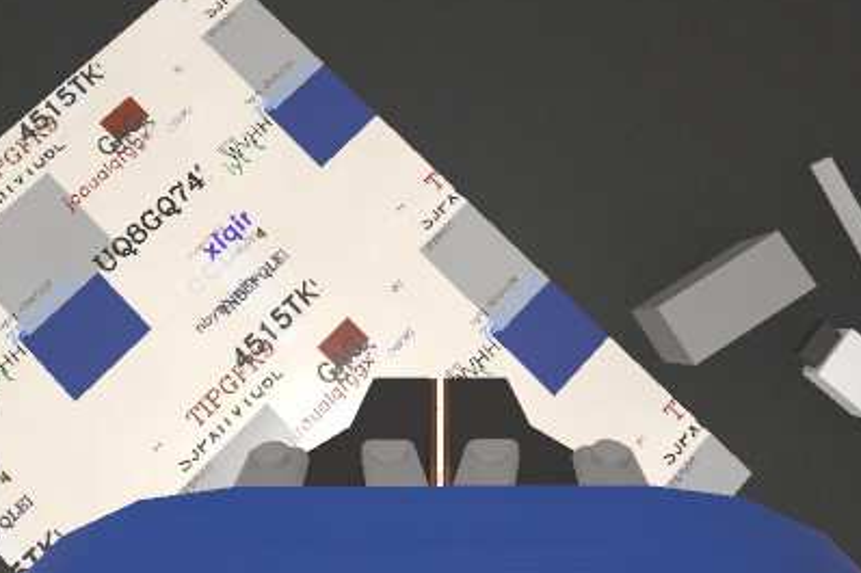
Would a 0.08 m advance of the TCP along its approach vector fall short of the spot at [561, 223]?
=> yes
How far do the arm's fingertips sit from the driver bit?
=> ~0.215 m
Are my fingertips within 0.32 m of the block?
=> yes
